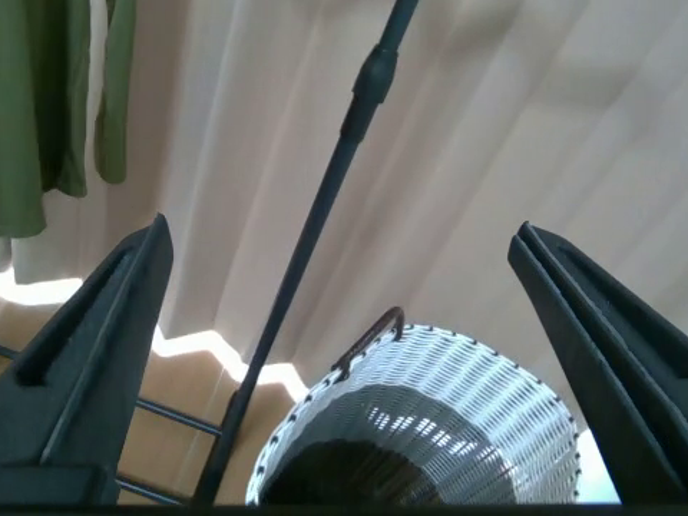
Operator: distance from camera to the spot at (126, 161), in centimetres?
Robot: ~73.9 centimetres
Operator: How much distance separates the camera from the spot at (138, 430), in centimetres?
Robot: ~82.6 centimetres
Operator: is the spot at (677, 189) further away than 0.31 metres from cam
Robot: Yes
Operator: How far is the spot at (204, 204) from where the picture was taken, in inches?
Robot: ~31.3 inches
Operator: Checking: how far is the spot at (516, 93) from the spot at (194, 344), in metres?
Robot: ~0.765 metres
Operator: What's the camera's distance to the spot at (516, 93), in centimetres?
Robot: ~67.1 centimetres
